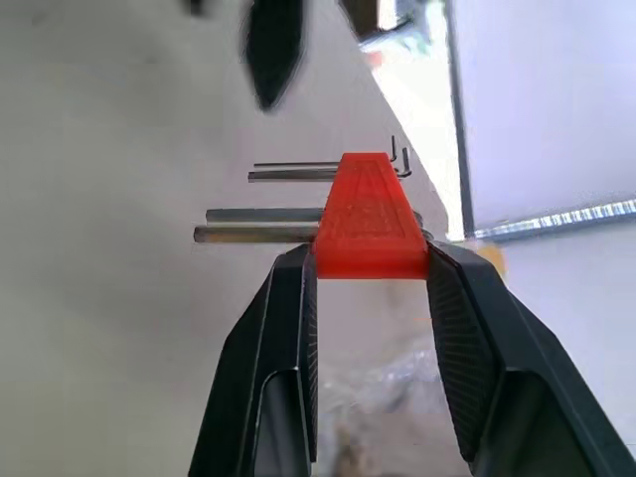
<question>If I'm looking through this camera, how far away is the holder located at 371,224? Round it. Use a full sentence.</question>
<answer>The holder located at 371,224 has a depth from the camera of 4 in.</answer>
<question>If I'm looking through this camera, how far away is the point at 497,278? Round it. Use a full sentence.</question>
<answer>The point at 497,278 has a depth from the camera of 3 in.</answer>
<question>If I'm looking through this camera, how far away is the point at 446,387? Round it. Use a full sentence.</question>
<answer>The point at 446,387 has a depth from the camera of 3 in.</answer>
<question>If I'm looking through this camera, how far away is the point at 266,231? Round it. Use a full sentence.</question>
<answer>The point at 266,231 has a depth from the camera of 5 in.</answer>
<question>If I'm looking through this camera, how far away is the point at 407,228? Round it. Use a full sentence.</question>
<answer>The point at 407,228 has a depth from the camera of 4 in.</answer>
